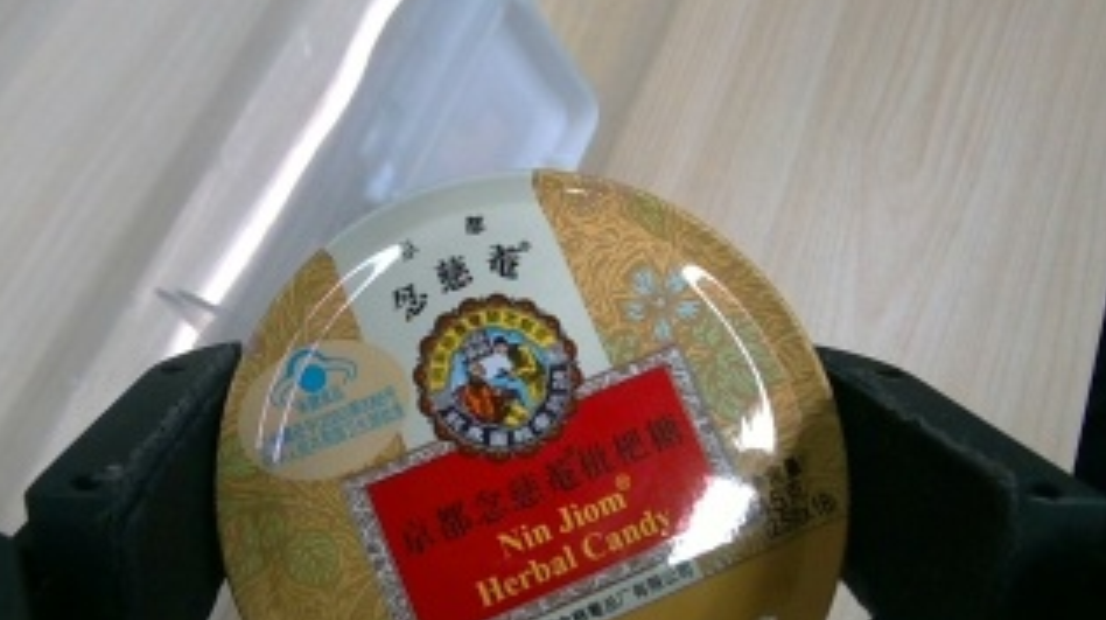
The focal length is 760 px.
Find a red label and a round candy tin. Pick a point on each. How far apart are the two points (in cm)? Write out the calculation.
Red label: at (505, 527), depth ≈ 7.7 cm
Round candy tin: at (537, 474), depth ≈ 7.8 cm
Offset in the image plane ≈ 0.6 cm
Depth offset = 7.8 − 7.7 = 0.1 cm
Total distance = √(offset in the image plane² + depth offset²) = √(0.6² + 0.1²) = 0.6 cm
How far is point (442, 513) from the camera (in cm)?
7.7
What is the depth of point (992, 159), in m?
0.251
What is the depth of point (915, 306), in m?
0.236
